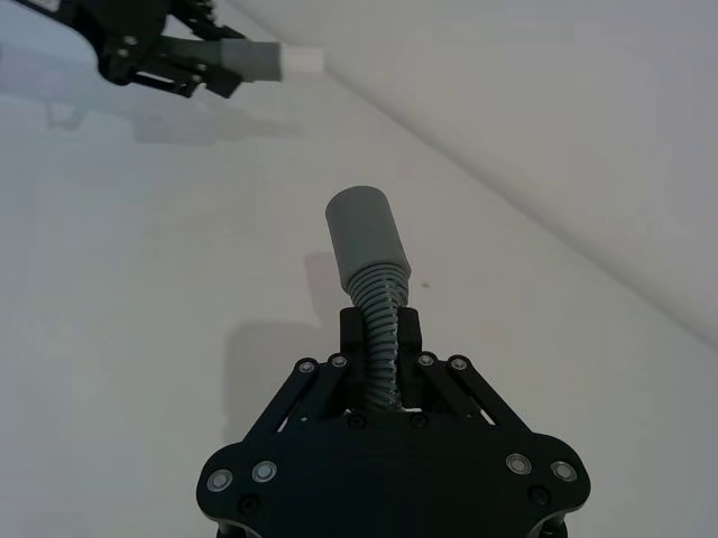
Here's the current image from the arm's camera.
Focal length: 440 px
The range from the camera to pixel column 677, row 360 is 368 millimeters.
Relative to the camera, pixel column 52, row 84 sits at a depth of 394 millimeters.
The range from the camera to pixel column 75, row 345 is 255 millimeters.
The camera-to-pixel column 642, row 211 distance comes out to 446 millimeters.
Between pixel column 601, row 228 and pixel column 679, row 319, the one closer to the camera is pixel column 679, row 319.
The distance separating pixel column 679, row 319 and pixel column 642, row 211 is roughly 114 millimeters.
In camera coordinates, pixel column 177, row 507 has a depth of 216 millimeters.
